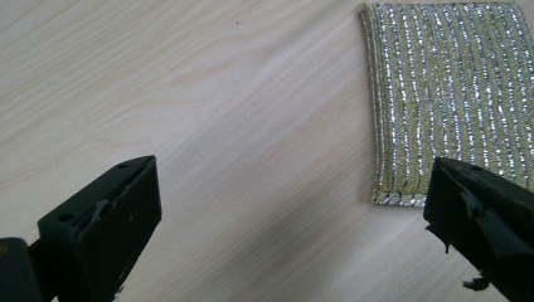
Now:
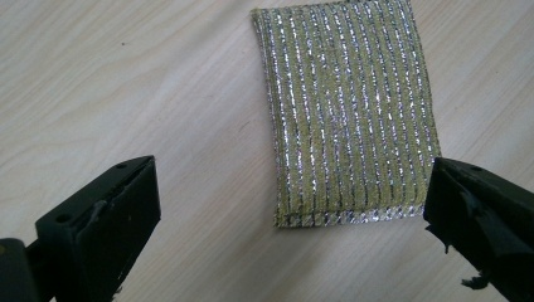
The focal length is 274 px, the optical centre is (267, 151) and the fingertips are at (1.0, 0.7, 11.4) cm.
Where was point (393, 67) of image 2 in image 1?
[505, 63]
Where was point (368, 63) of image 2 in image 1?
[479, 57]
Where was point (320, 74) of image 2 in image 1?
[430, 63]
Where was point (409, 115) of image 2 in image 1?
[521, 109]
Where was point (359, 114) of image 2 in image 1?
[468, 102]
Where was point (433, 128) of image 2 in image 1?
out of view
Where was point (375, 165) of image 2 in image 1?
[484, 153]
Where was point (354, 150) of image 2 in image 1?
[462, 135]
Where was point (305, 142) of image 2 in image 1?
[412, 123]
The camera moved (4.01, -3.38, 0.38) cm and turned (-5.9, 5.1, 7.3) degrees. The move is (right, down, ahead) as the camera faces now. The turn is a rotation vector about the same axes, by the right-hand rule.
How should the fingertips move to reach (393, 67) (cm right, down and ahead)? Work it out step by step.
In image 1: (505, 63)
Lens distortion: small
Corrected for the turn = (505, 63) rotated by (5.9, -5.1, -7.3) degrees = (460, 10)
Disparity in x = 460 − 393 = 67 px
Pixels from centre = 460 − 267 = 193 px
Depth = (focal length × move right − pixels from centre × move ahead) ÷ disparity = (274 × 4.01 − 193 × 0.38) ÷ 67 = (1098.74 − 73.34) ÷ 67 = 1025.4 ÷ 67 = 15.3 cm
Right of the camera = (x − centre x) × depth ÷ focal length = (393 − 267) × 15.3 ÷ 274 = 7.0 cm
Down from the camera = (y − centre y) × depth ÷ focal length = (67 − 151) × 15.3 ÷ 274 = -4.7 cm
From the fingertips = (right, down, depth) − fingertips = (7.0, -4.7, 15.3) − (1.0, 0.7, 11.4) = (6.0, -5.4, 3.9) cm
Would closing now pinch that exact spot? no
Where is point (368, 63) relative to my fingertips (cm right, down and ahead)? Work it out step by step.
In image 1: (479, 57)
Lens distortion: small
Corrected for the turn = (479, 57) rotated by (5.9, -5.1, -7.3) degrees = (436, 6)
Disparity in x = 436 − 368 = 68 px
Pixels from centre = 436 − 267 = 169 px
Depth = (focal length × move right − pixels from centre × move ahead) ÷ disparity = (274 × 4.01 − 169 × 0.38) ÷ 68 = (1098.74 − 64.22) ÷ 68 = 1034.52 ÷ 68 = 15.2 cm
Right of the camera = (x − centre x) × depth ÷ focal length = (368 − 267) × 15.2 ÷ 274 = 5.6 cm
Down from the camera = (y − centre y) × depth ÷ focal length = (63 − 151) × 15.2 ÷ 274 = -4.9 cm
From the fingertips = (right, down, depth) − fingertips = (5.6, -4.9, 15.2) − (1.0, 0.7, 11.4) = (4.6, -5.6, 3.8) cm
Would closing now pinch that exact spot? no
